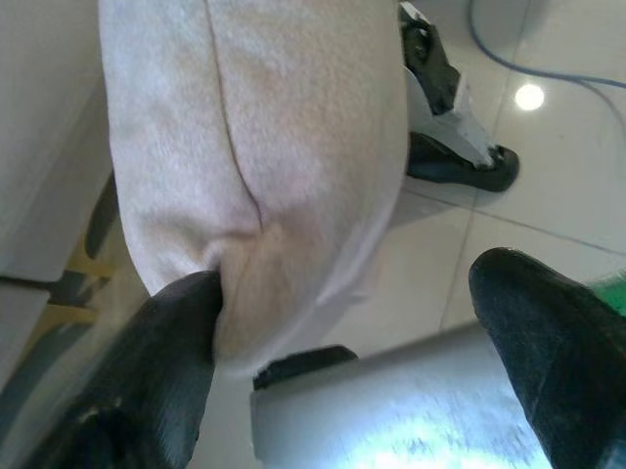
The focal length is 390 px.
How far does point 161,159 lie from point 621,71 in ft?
2.865

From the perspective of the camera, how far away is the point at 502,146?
26.06 inches

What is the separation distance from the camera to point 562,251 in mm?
653

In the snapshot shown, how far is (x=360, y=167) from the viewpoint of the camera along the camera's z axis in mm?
94

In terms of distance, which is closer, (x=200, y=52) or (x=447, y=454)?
(x=200, y=52)

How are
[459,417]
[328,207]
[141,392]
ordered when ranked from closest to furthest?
[141,392] → [328,207] → [459,417]

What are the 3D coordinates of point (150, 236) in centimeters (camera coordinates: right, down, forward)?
(-4.6, 0.0, 11.2)

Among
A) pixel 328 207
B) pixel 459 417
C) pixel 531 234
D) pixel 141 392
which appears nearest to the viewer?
pixel 141 392

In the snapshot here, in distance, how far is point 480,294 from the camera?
0.097m

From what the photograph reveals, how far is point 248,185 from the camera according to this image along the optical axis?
0.096 meters

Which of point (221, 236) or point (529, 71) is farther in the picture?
point (529, 71)

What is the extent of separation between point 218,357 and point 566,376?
6.7 centimetres

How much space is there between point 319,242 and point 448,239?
635 mm

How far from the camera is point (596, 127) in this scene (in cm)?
68.0

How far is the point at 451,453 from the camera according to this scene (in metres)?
0.130

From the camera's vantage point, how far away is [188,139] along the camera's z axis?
3.86 inches

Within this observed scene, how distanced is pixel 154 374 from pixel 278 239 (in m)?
0.041

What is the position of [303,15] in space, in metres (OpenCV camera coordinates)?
(-0.002, -0.051, 0.089)

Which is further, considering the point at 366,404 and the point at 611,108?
the point at 611,108

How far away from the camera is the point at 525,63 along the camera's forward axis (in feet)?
2.332

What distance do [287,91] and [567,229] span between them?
2.359ft

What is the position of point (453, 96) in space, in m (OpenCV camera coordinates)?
(0.168, -0.168, 0.462)

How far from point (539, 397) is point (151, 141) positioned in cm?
10.8
